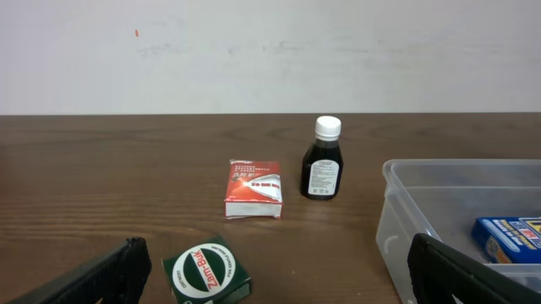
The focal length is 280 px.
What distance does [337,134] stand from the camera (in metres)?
0.330

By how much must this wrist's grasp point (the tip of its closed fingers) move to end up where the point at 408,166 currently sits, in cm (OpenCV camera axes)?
(13.3, -2.0, 17.0)

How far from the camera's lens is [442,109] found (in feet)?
2.125

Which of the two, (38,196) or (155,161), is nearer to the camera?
(38,196)

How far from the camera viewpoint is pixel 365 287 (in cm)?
26.5

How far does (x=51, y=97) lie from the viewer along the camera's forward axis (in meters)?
0.555

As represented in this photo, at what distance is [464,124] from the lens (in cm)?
60.8

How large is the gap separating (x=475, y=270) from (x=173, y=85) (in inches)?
23.00

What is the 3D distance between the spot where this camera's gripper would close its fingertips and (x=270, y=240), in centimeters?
22.6

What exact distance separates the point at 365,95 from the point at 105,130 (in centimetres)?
54.2

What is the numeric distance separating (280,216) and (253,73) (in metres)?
0.334

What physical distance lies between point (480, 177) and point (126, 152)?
49.5cm

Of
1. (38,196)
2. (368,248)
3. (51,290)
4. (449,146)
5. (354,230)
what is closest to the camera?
(51,290)

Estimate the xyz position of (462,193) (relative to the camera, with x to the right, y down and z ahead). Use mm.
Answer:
(203, 44, 291)

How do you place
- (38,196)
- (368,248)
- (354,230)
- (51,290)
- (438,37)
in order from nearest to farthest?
(51,290), (368,248), (354,230), (38,196), (438,37)

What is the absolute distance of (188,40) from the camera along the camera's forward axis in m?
0.522

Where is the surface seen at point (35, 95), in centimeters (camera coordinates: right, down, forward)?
(-48.1, -11.5, 55.0)

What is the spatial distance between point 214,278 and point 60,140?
429 millimetres

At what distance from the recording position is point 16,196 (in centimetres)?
35.6

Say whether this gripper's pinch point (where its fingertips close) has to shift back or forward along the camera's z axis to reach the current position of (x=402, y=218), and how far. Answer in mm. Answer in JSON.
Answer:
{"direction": "forward", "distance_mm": 144}

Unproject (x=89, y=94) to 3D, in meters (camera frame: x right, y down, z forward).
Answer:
(-0.376, -0.120, 0.558)

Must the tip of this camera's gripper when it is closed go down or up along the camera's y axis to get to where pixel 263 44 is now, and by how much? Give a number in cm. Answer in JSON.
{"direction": "up", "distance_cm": 24.6}

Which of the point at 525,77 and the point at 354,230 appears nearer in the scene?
the point at 354,230

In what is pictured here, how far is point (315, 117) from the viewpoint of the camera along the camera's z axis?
60.5 cm

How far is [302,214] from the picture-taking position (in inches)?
13.76

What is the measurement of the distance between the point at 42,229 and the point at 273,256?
10.46 inches

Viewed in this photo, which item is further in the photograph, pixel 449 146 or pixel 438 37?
pixel 438 37
